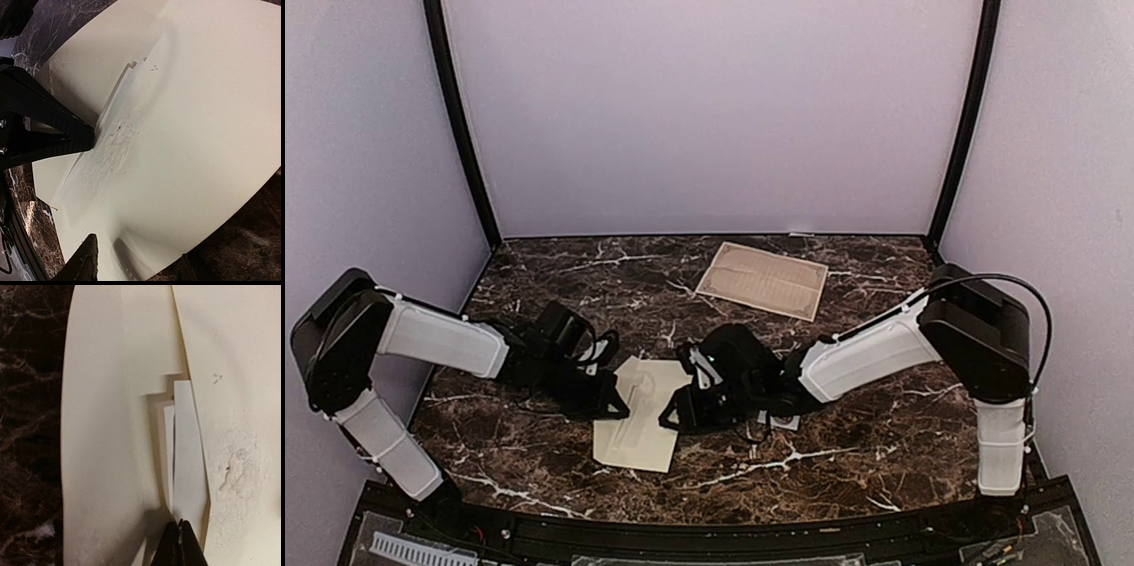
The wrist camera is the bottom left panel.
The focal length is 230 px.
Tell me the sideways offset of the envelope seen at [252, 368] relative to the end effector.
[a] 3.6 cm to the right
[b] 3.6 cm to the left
a

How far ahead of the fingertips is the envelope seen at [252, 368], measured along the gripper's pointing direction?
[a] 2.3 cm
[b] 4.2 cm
b

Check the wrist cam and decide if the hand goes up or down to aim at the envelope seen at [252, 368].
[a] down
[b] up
b

